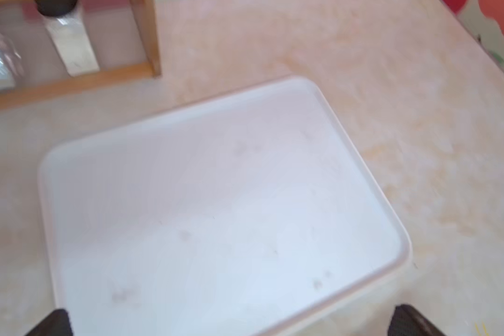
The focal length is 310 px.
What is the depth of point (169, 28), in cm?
49.6
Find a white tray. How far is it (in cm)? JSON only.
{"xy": [220, 218], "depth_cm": 36.1}
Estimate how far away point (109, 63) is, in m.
0.449
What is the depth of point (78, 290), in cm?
31.5
